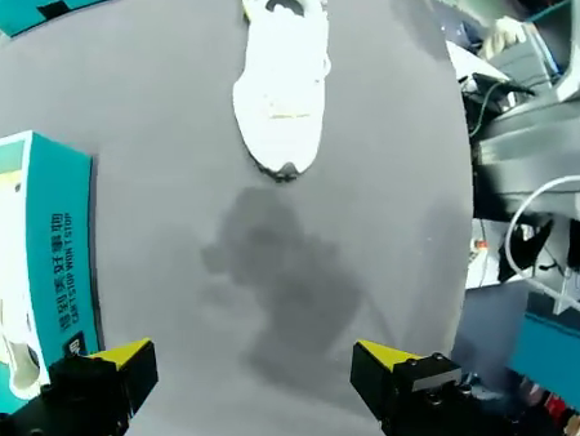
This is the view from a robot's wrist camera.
**Could you figure out which of the box near x=58, y=262 and pixel x=348, y=118 is farther away?
A: the box near x=58, y=262
B: pixel x=348, y=118**
B: pixel x=348, y=118

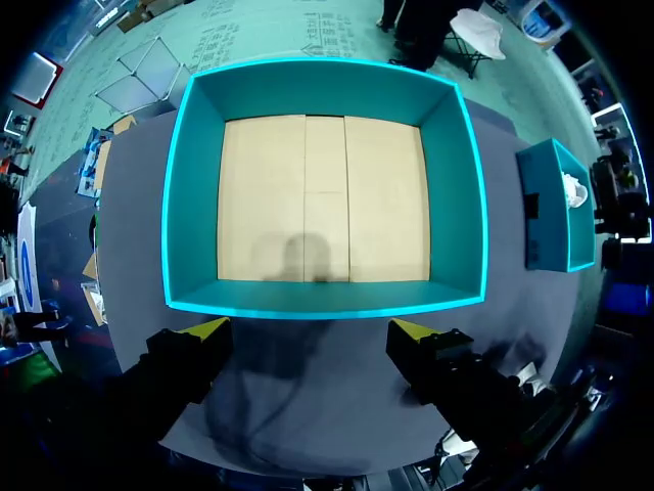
**Could you figure out which of the box near x=322, y=301 and pixel x=171, y=96 is farther away?
A: the box near x=322, y=301
B: pixel x=171, y=96**
B: pixel x=171, y=96

